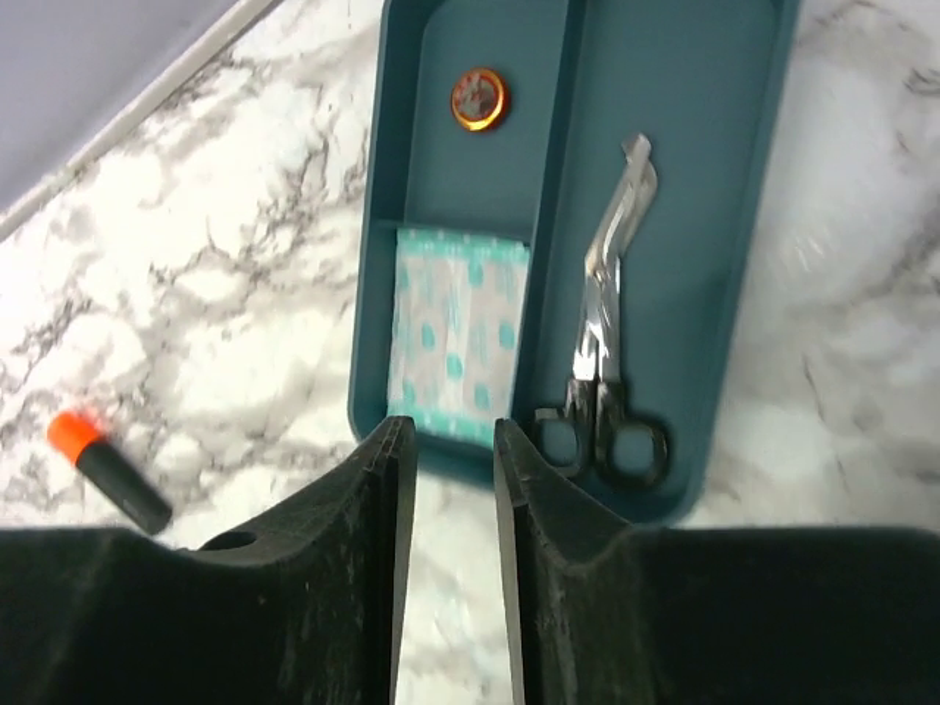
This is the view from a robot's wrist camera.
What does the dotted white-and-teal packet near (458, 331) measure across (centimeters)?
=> 6.2 cm.
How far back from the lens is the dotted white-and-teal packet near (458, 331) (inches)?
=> 10.5 in.
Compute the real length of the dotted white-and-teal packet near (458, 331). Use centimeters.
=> 9.5 cm.
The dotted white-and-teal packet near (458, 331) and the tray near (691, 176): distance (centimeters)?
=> 11.7 cm.
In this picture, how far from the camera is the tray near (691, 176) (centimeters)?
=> 22.3 cm.
